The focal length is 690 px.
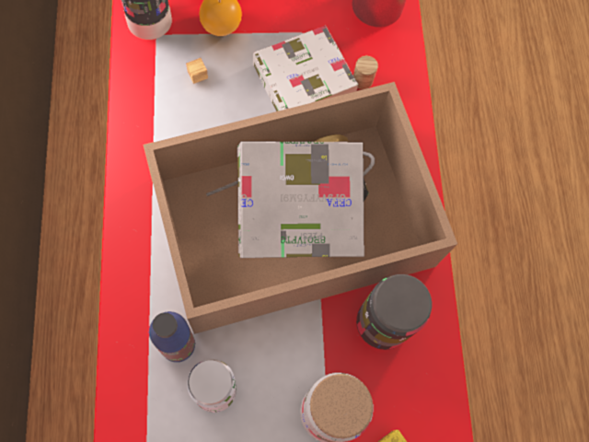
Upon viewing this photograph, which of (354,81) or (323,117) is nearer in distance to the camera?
(323,117)

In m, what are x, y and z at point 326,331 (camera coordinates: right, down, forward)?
(0.047, 0.163, 1.033)

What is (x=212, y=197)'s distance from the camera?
108.6 cm

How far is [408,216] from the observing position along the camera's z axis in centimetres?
109.5

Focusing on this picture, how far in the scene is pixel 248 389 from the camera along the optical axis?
1.00 meters

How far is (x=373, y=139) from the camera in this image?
3.722ft

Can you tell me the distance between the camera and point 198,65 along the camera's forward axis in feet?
3.72

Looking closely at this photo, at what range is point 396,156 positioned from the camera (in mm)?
1081

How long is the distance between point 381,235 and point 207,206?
274mm

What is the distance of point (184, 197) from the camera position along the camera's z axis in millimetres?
1083

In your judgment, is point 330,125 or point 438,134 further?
point 438,134

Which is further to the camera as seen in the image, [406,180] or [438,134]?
[438,134]

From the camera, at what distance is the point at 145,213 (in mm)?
1075

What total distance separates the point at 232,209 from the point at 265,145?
0.19 meters

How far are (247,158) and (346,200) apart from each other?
0.477ft

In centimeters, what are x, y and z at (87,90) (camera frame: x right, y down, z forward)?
(-57.1, -36.0, 189.5)

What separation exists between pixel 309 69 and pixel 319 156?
24.9 cm
